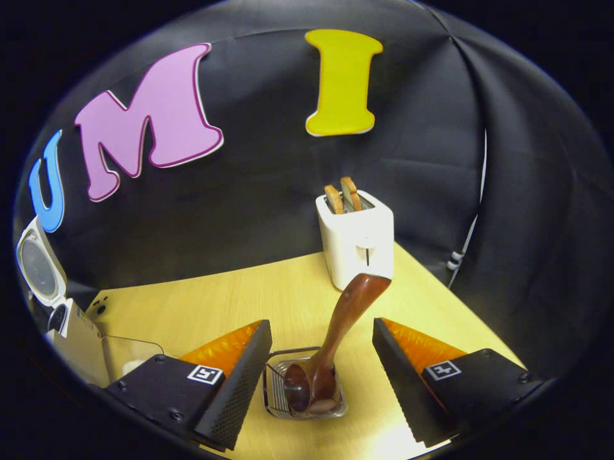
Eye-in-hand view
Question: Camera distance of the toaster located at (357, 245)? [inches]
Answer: Close to 12.9 inches.

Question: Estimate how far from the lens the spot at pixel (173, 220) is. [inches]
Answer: The camera is 15.4 inches from the spot at pixel (173, 220).

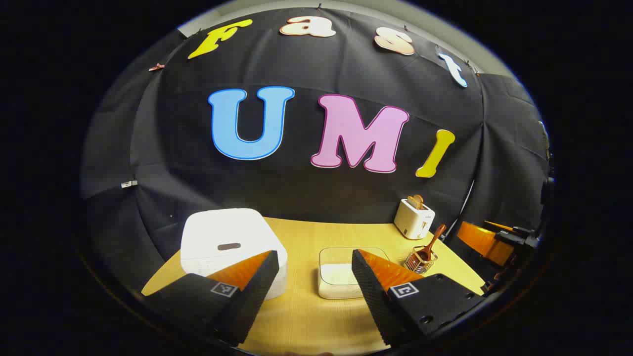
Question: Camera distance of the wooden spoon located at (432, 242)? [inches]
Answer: Close to 15.4 inches.

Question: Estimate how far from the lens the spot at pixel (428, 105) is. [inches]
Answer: The camera is 18.5 inches from the spot at pixel (428, 105).

